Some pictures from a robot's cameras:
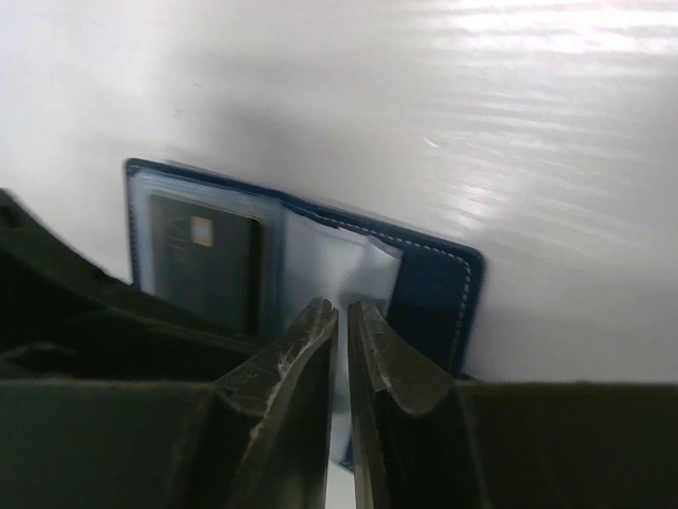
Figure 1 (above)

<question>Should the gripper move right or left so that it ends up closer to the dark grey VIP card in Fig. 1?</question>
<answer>Left</answer>
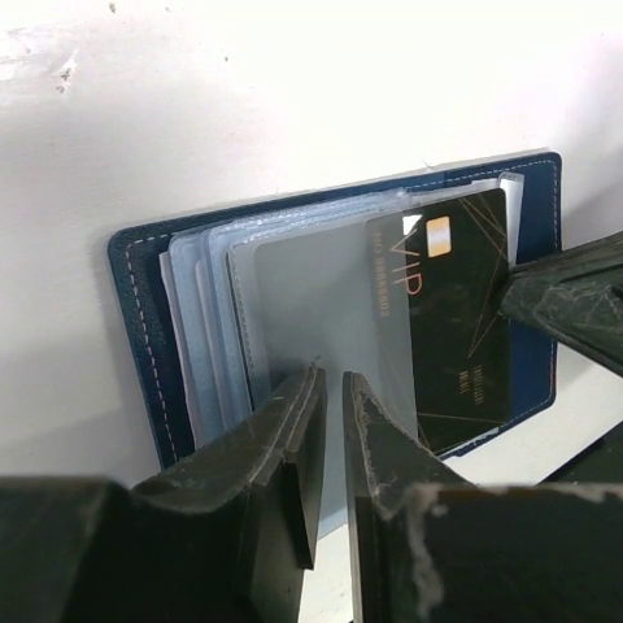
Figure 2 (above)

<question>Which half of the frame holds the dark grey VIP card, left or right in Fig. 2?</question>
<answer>Right</answer>
